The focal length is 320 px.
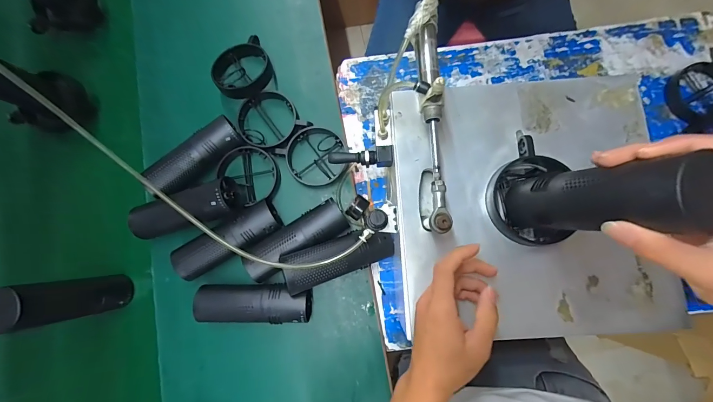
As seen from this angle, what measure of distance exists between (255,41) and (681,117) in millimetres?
745

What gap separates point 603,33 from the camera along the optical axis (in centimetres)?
57.3

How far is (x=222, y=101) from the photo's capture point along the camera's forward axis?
22.62 inches

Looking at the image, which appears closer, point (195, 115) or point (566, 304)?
point (566, 304)

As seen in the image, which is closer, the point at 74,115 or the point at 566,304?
the point at 566,304

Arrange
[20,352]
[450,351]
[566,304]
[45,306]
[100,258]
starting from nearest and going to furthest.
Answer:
[450,351], [566,304], [45,306], [20,352], [100,258]

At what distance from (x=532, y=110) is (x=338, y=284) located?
0.363 metres

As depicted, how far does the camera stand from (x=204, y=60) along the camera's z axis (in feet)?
1.965

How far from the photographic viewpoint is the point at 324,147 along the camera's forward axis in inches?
21.13

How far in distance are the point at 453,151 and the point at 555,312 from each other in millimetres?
213

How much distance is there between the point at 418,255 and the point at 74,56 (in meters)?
0.708

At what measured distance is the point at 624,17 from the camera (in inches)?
58.54

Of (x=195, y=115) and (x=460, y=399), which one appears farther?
(x=195, y=115)

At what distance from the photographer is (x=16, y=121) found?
52.7 centimetres

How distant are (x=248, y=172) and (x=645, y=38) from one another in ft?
2.428

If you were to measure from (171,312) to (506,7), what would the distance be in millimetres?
937

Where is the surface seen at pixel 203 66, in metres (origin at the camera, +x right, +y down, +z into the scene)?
(-0.288, -0.252, 0.596)

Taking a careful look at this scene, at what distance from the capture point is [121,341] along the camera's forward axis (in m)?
0.548

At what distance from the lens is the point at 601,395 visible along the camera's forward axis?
1.411 feet

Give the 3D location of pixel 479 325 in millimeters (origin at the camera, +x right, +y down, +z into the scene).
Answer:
(114, 115, 293)

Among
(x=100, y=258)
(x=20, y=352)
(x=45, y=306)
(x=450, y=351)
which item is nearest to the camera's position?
(x=450, y=351)

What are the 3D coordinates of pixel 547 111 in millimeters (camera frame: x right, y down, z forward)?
(235, -110, 389)

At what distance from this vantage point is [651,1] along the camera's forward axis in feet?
4.678
